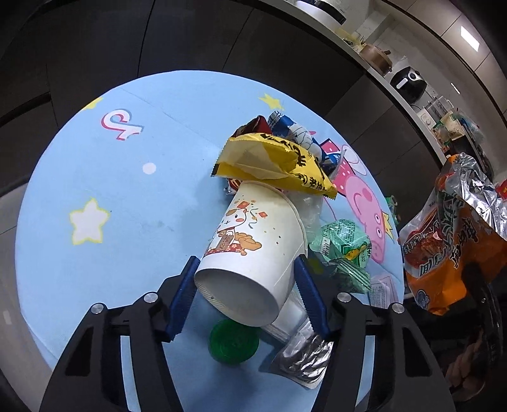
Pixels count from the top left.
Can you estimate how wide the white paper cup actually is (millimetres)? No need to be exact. roughly 52 millimetres
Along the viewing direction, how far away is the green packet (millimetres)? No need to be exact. roughly 141 millimetres
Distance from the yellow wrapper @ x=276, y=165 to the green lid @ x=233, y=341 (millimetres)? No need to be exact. roughly 125 millimetres
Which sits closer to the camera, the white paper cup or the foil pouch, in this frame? the white paper cup
